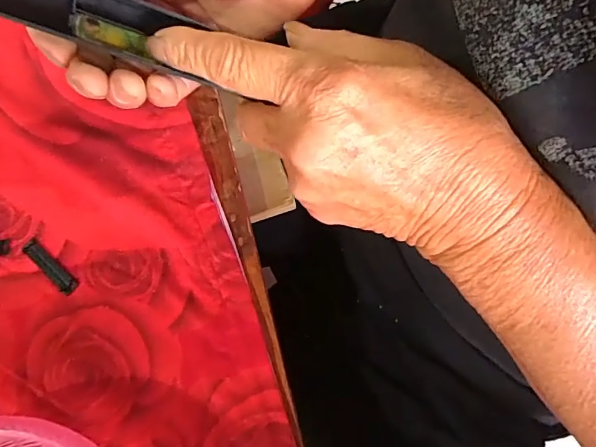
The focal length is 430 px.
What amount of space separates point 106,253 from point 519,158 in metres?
0.244

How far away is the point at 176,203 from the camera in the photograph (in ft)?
0.947

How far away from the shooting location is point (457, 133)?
0.160m

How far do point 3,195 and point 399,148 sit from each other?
27.4 cm

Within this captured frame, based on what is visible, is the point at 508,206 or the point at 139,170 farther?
the point at 139,170

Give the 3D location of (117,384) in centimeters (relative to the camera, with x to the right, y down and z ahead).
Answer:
(-10.8, 9.7, 26.2)

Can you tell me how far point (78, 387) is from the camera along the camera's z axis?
263 mm

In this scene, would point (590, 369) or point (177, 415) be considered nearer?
point (590, 369)

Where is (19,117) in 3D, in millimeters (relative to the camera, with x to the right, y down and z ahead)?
(-191, -72, 298)

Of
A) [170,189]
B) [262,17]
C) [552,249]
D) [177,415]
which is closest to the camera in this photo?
[552,249]

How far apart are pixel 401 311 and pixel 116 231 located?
209 millimetres

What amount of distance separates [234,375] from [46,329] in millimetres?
122

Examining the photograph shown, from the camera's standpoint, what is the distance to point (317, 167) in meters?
0.166

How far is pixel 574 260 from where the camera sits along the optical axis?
15.7 centimetres

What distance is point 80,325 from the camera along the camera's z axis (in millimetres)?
274

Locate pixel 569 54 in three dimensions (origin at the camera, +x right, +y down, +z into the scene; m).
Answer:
(0.098, -0.061, 0.158)

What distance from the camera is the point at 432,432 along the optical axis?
0.308 m

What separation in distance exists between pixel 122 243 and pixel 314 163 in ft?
0.568

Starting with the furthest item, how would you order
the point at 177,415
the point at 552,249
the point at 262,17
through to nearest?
the point at 177,415 → the point at 262,17 → the point at 552,249

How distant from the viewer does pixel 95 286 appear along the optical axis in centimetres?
27.8

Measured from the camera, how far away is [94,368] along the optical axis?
0.871 feet

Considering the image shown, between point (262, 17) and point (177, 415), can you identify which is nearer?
point (262, 17)

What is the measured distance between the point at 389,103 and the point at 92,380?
23.5 cm
